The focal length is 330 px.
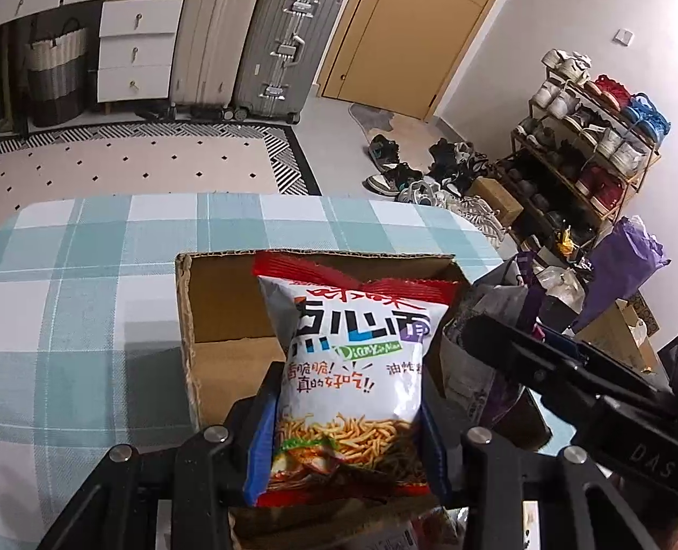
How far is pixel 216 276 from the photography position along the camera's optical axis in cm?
21.8

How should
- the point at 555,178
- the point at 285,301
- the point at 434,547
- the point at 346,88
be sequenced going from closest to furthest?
the point at 285,301
the point at 434,547
the point at 555,178
the point at 346,88

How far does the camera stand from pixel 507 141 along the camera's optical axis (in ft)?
6.404

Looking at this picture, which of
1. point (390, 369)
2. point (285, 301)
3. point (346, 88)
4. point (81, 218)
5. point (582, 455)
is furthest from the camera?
point (346, 88)

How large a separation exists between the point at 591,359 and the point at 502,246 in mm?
1526

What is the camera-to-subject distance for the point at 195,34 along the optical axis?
117.8 cm

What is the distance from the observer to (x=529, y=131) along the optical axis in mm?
1561

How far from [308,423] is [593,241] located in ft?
6.342

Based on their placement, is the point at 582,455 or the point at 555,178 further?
the point at 555,178

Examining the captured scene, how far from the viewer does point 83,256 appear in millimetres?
289

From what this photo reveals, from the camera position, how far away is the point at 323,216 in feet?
1.547

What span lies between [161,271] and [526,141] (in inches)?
76.34

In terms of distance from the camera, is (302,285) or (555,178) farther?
(555,178)

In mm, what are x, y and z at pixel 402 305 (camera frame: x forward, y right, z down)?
(126, 24, 11)

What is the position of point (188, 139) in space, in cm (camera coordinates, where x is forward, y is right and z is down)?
(144.5, -75.1, -68.3)

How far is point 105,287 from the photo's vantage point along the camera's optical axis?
0.921 feet

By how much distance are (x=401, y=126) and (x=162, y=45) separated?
1685mm

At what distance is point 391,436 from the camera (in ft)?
0.295

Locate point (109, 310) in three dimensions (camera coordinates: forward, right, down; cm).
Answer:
(26.8, -22.6, 3.2)

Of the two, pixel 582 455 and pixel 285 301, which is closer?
pixel 582 455

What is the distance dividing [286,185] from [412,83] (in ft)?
5.015

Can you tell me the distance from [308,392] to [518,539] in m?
0.073

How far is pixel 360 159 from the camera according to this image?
5.850 feet
